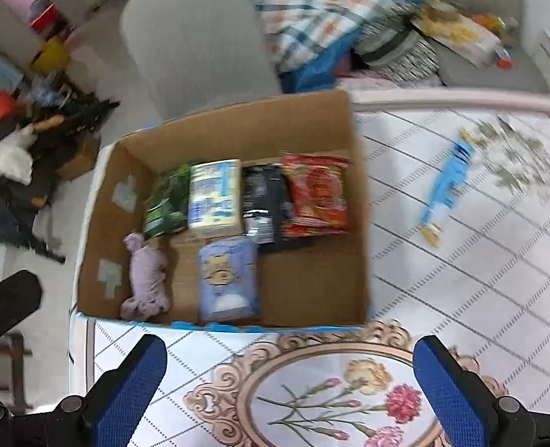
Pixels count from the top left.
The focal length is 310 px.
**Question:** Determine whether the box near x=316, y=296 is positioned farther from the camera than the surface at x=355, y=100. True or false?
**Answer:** false

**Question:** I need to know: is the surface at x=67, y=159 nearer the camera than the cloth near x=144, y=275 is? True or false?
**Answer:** false

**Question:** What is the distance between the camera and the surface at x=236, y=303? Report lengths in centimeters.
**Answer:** approximately 33.9 centimeters

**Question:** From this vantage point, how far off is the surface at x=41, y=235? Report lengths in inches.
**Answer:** approximately 64.0 inches

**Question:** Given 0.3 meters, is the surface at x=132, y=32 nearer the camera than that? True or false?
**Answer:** false

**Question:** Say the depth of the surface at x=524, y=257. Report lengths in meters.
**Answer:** approximately 0.299 meters

